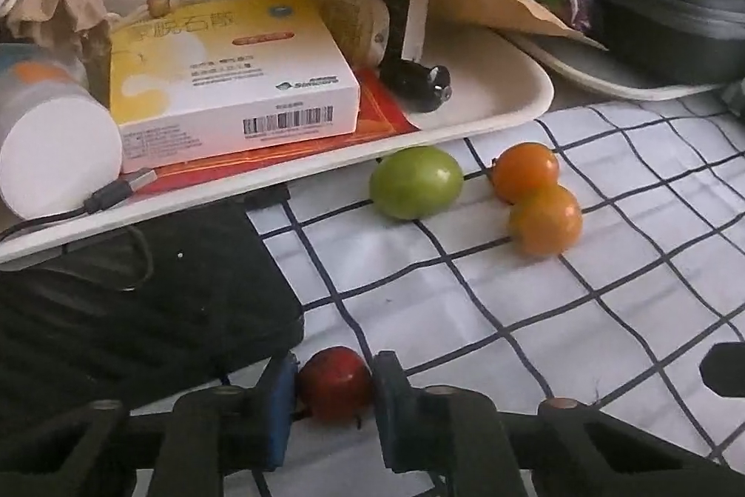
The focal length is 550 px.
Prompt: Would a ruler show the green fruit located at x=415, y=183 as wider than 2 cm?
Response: yes

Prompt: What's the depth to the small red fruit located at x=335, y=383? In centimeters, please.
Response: about 14.8 cm

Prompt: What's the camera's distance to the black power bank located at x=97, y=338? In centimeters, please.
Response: about 16.5 cm

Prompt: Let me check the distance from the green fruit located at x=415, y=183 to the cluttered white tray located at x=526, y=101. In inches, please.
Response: about 4.1 in

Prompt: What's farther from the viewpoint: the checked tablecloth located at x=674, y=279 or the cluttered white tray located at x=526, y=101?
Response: the cluttered white tray

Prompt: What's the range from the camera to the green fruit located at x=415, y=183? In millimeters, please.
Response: about 210 mm

